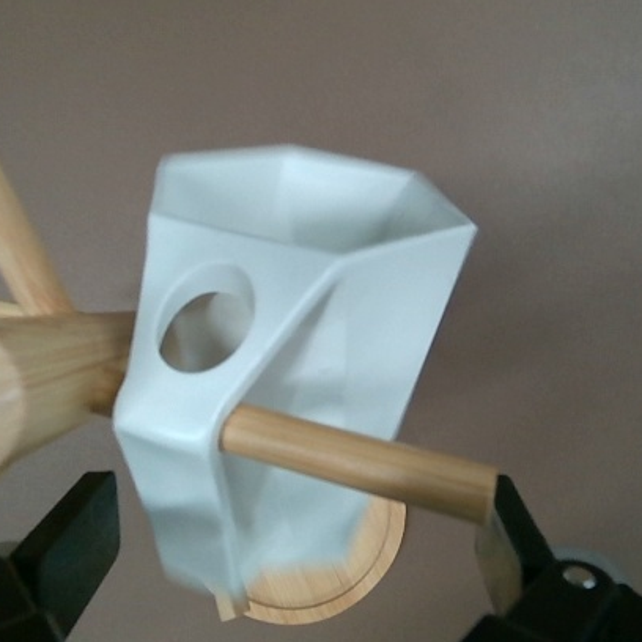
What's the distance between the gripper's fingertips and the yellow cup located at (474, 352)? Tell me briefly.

I don't see the yellow cup anywhere in the frame.

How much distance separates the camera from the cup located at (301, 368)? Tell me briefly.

133 millimeters.

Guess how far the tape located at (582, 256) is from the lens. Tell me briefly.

This photo doesn't show any tape.

